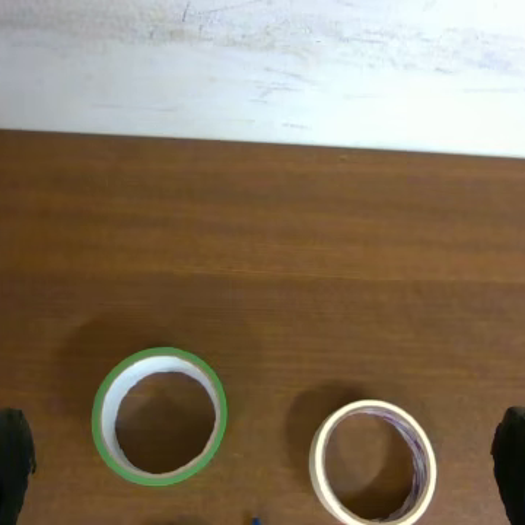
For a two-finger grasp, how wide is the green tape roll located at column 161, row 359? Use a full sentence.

Side to side, the width of the green tape roll located at column 161, row 359 is about 8.8 centimeters.

